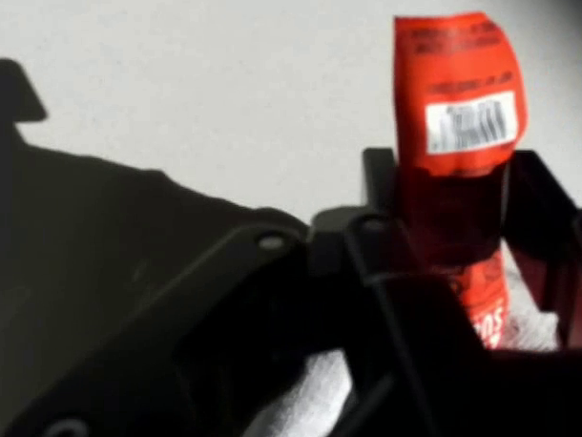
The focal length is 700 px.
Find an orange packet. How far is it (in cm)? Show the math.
Pixel: (456, 62)
Opposite edges: (396, 181), (505, 178)
Apparent span = √((505 - 396)² + (181 - 178)²) = 109 px
True span ≈ 2.4 cm
Distance from the camera = focal length × true span / apparent span = 700 × 2.4 / 109 = 15.4 cm
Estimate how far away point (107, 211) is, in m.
0.25
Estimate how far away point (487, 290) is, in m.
0.16
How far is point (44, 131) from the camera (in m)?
0.25
